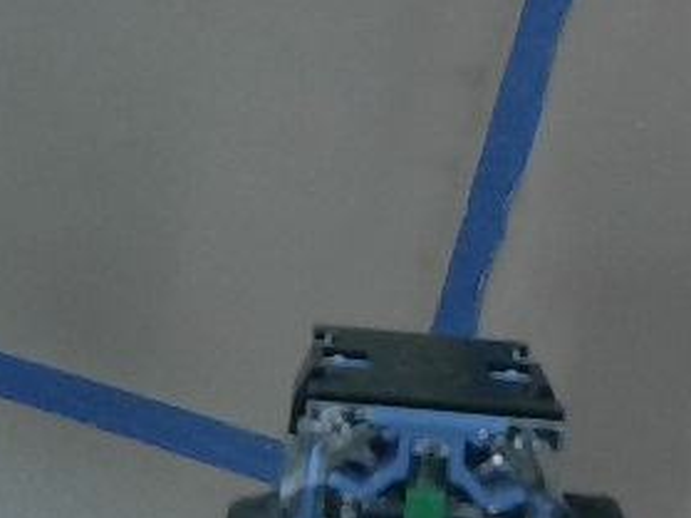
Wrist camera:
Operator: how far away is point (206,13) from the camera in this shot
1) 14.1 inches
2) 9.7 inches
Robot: 2
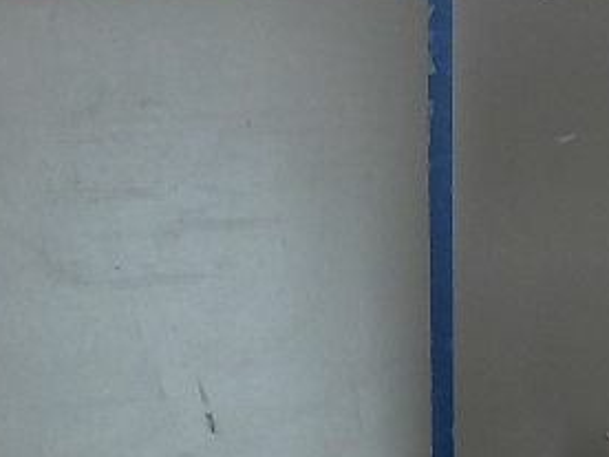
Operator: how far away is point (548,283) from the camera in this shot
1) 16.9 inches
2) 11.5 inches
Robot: 1
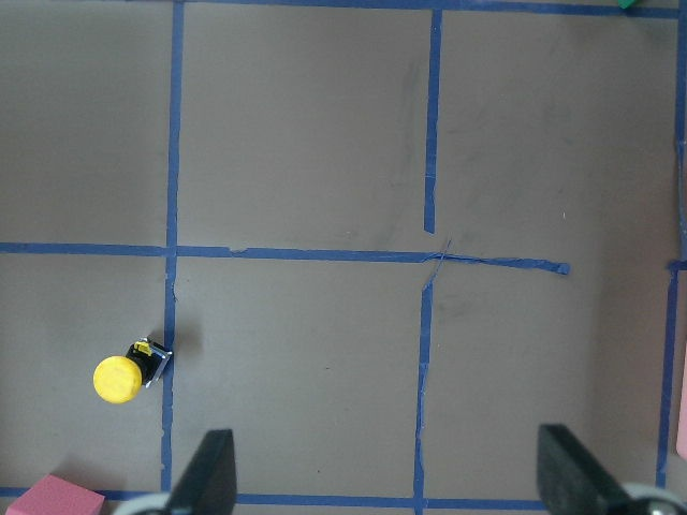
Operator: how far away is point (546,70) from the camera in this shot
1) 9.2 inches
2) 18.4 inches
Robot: 2
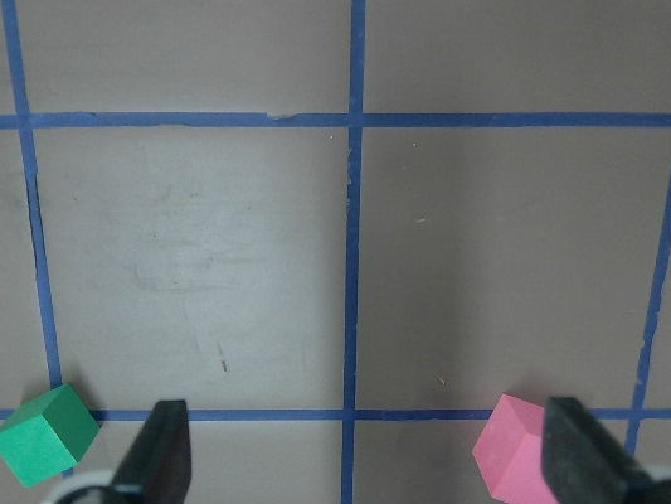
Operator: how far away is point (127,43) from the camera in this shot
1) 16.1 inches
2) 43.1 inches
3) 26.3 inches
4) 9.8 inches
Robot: 1
